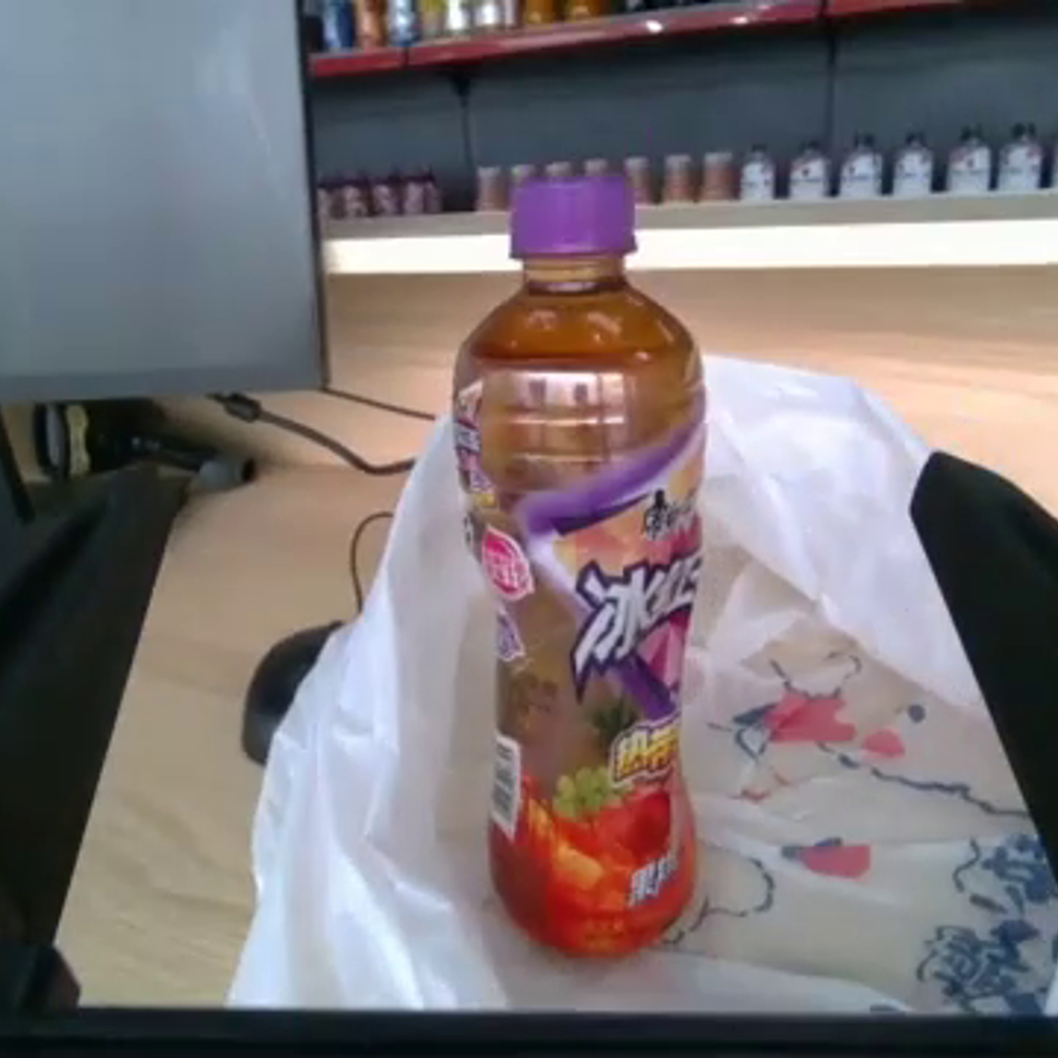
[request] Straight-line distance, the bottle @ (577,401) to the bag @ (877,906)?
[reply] ~194 millimeters
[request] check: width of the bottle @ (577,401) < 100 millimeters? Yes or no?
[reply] Yes.
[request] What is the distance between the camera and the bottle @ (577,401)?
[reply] Depth: 213 millimeters.
